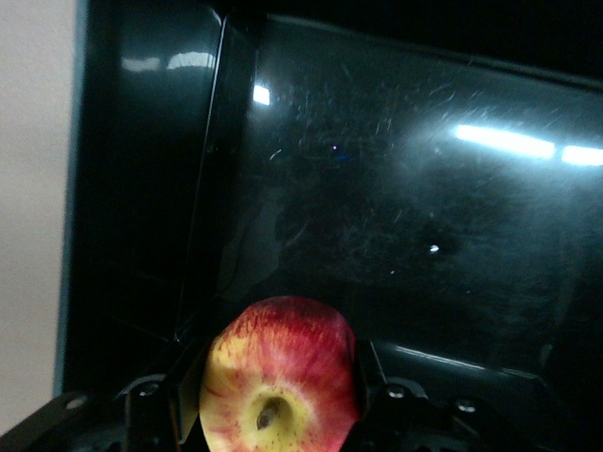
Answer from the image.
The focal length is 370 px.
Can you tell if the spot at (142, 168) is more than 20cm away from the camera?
No.
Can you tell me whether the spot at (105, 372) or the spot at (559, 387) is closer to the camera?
The spot at (105, 372) is closest.
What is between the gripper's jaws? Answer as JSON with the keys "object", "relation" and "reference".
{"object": "apple", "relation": "between", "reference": "gripper jaws"}
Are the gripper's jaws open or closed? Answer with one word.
Open
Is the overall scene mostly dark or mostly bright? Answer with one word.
Dark
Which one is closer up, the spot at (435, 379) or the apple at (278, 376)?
The apple at (278, 376), by the look of it.
